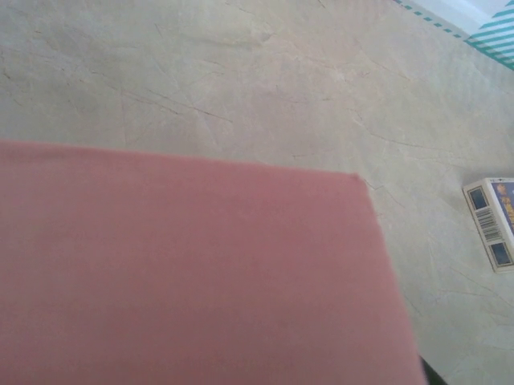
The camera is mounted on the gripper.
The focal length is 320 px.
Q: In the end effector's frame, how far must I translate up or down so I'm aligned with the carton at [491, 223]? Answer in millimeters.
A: 34 mm down
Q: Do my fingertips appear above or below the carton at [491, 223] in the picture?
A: below
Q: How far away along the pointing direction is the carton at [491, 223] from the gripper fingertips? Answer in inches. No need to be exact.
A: 4 in
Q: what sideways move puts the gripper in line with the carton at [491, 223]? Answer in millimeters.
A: 152 mm right
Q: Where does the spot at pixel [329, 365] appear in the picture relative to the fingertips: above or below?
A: below
